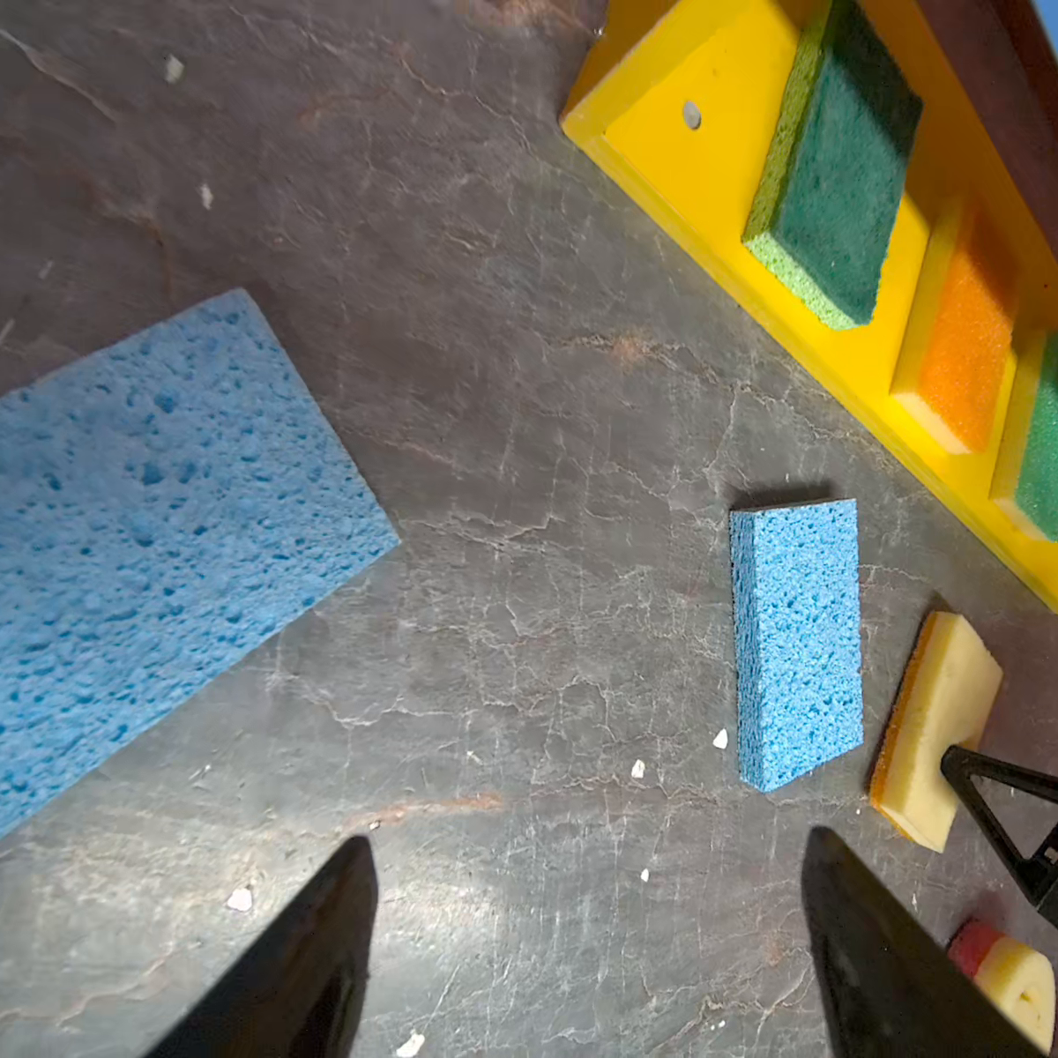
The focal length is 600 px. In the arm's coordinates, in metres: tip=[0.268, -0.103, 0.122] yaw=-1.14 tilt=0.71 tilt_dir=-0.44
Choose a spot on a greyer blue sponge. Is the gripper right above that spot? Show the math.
Greyer blue sponge: pixel (11, 585)
Where the gripper would land: (383, 687)
Error right in the picture ~ -0.084 m
Error up in the picture ~ 0.038 m
Picture right, in the arm's axes = (cos(yaw), sin(yaw)) = (cos(-1.14), sin(-1.14)) = (0.418, -0.909)
Picture up, in the arm's axes = (-sin(yaw), cos(yaw)) = (0.909, 0.418)
Move = error right * picture right + error up * picture up = -0.084 * (0.418, -0.909) + 0.038 * (0.909, 0.418) = (-0.001, 0.092) m
Target = tip + move = (0.268, -0.103) + (-0.001, 0.092) = (0.267, -0.011) m
Distance to move = sqrt((-0.001)**2 + 0.092**2) = 0.092 m
Lined up (within 0.02 m)? 0.092 >= 0.02, so no
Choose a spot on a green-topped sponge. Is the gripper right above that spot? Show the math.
Green-topped sponge: pixel (828, 200)
Where the gripper would land: (383, 687)
Error right in the picture ~ 0.176 m
Error up in the picture ~ 0.174 m
Picture right, in the arm's axes = (cos(yaw), sin(yaw)) = (cos(-1.14), sin(-1.14)) = (0.418, -0.909)
Picture up, in the arm's axes = (-sin(yaw), cos(yaw)) = (0.909, 0.418)
Move = error right * picture right + error up * picture up = 0.176 * (0.418, -0.909) + 0.174 * (0.909, 0.418) = (0.232, -0.087) m
Target = tip + move = (0.268, -0.103) + (0.232, -0.087) = (0.500, -0.190) m
Distance to move = sqrt(0.232**2 + (-0.087)**2) = 0.248 m
Lined up (within 0.02 m)? 0.248 >= 0.02, so no
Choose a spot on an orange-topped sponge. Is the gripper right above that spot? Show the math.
Orange-topped sponge: pixel (957, 346)
Where the gripper would land: (383, 687)
Error right in the picture ~ 0.289 m
Error up in the picture ~ 0.133 m
Picture right, in the arm's axes = (cos(yaw), sin(yaw)) = (cos(-1.14), sin(-1.14)) = (0.418, -0.909)
Picture up, in the arm's axes = (-sin(yaw), cos(yaw)) = (0.909, 0.418)
Move = error right * picture right + error up * picture up = 0.289 * (0.418, -0.909) + 0.133 * (0.909, 0.418) = (0.242, -0.207) m
Target = tip + move = (0.268, -0.103) + (0.242, -0.207) = (0.510, -0.310) m
Distance to move = sqrt(0.242**2 + (-0.207)**2) = 0.318 m
Lined up (within 0.02 m)? 0.318 >= 0.02, so no
